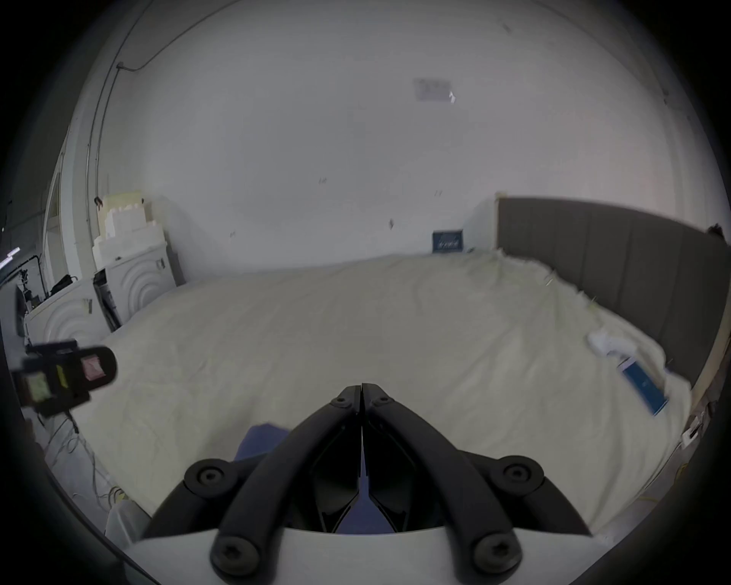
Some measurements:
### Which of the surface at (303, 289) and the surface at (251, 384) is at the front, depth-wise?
the surface at (251, 384)

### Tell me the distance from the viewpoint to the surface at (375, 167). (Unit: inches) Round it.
40 inches

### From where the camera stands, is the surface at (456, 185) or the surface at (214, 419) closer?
the surface at (214, 419)

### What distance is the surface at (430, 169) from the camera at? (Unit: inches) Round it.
39 inches

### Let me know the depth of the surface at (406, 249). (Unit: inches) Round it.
46 inches

